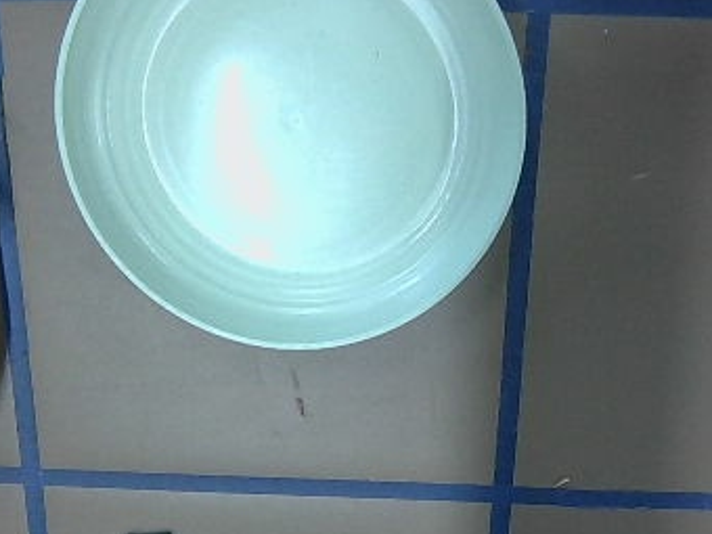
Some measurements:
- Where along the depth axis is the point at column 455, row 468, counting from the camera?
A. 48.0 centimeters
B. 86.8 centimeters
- A.
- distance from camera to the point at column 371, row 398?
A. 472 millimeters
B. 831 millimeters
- A.
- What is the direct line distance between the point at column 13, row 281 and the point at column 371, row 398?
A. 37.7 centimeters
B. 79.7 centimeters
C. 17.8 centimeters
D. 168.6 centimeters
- C.
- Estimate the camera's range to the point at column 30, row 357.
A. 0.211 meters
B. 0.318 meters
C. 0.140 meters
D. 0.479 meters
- D.
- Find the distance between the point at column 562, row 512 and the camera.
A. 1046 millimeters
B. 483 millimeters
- B.
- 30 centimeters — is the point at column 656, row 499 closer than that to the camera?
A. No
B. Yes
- A.
